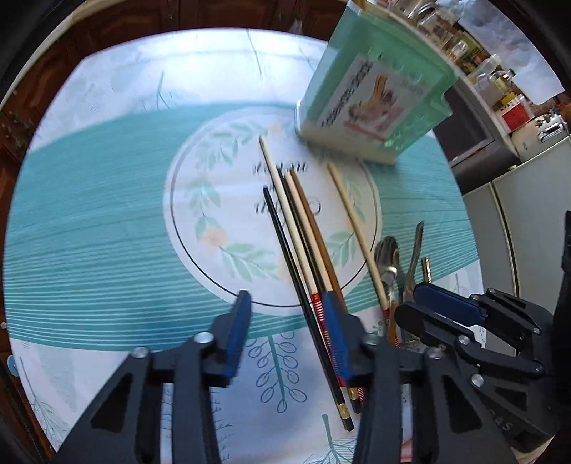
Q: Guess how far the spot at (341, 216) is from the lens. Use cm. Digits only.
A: 22.2
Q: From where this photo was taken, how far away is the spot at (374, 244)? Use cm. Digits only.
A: 22.5
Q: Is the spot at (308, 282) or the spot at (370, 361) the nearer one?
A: spot at (370, 361)
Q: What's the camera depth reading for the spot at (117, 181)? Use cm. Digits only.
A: 16.8
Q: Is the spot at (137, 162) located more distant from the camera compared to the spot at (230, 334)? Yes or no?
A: Yes.
